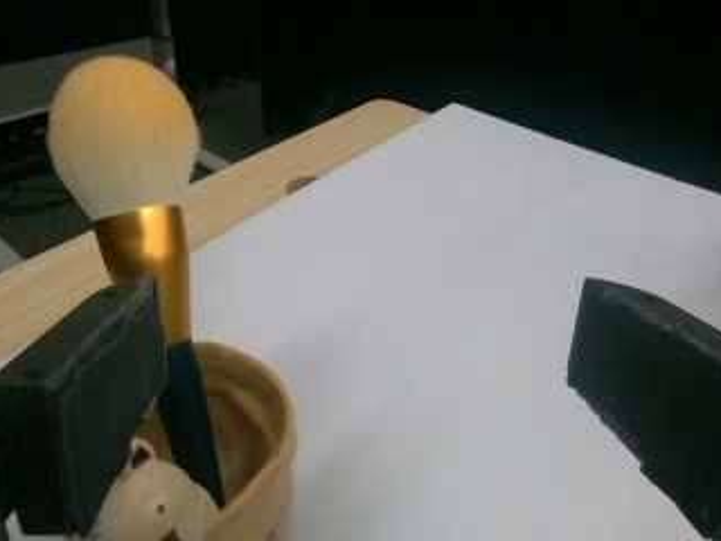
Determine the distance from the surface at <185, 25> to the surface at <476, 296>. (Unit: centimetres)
Best guess: 216.5 centimetres.
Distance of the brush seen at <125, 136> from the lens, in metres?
That's 0.144 metres.
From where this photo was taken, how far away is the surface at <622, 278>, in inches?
It's about 14.8 inches away.
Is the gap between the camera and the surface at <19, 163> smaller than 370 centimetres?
yep
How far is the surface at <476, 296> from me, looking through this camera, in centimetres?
About 34.1 centimetres from the camera.
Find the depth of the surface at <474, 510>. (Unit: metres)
Around 0.227 metres.
